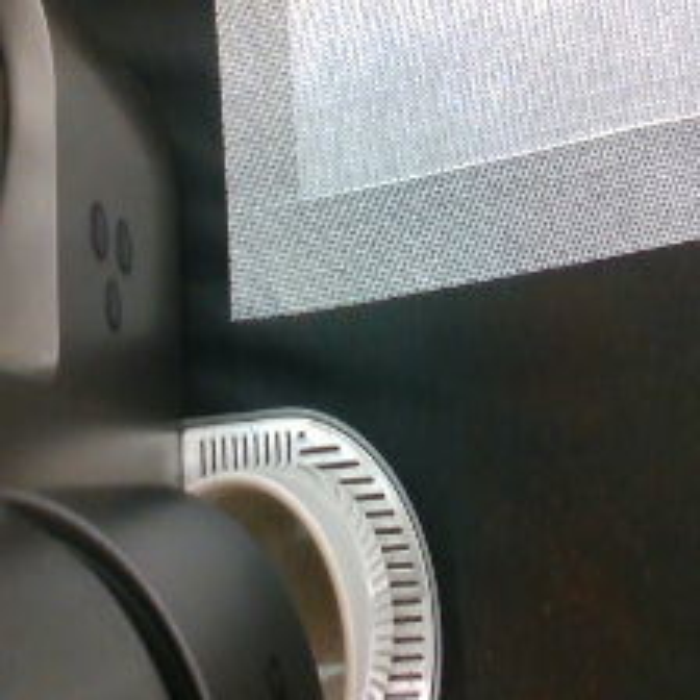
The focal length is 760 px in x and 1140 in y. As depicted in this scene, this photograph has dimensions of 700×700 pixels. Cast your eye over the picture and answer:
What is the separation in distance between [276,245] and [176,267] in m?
0.05

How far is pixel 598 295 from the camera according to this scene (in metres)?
0.39

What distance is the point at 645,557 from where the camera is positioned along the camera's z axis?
375 mm

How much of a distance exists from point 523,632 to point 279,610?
223mm

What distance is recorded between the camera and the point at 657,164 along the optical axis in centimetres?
38.9

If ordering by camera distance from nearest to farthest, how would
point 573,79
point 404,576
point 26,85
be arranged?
point 26,85 → point 404,576 → point 573,79

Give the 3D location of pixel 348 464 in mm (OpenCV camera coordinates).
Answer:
(-6, 37, 377)

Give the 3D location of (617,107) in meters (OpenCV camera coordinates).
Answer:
(0.130, -0.083, 0.394)

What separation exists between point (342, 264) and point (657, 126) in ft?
0.55

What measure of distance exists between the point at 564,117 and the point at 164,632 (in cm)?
31.0

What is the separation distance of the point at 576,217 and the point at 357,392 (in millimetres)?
127

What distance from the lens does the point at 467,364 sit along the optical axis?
396mm

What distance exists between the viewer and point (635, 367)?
0.38 m

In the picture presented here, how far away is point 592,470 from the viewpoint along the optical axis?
382 mm

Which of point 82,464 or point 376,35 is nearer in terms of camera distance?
point 82,464

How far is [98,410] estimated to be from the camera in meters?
0.32

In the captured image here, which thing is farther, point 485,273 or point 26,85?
point 485,273

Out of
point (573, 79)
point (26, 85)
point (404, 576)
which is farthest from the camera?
point (573, 79)

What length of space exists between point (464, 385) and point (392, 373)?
0.04 m

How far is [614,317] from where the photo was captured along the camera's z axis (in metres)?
0.39

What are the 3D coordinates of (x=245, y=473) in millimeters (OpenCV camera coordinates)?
(-45, 32, 298)

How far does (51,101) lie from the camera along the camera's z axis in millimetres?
297

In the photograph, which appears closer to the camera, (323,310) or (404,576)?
(404,576)
